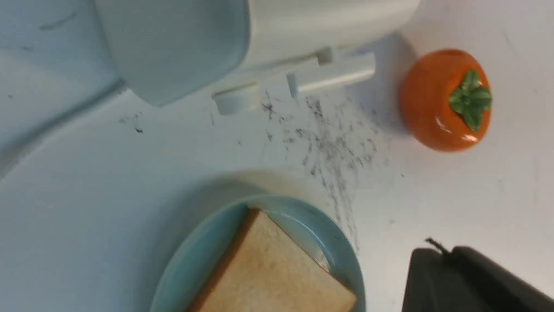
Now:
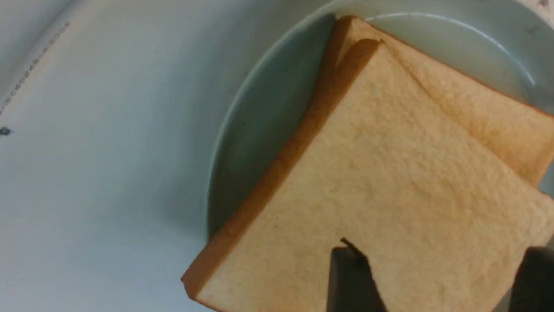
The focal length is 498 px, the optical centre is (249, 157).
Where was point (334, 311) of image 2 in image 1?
on the gripper
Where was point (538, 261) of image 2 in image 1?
on the gripper
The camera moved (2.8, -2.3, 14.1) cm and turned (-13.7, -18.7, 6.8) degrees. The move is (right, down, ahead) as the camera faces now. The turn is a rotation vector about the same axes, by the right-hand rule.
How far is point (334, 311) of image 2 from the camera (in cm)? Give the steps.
Match in image 1: it moves with the camera, so can't triangulate
Depth ~ 9.2 cm
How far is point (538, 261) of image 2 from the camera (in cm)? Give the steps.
Match in image 1: it moves with the camera, so can't triangulate
Depth ~ 10.8 cm
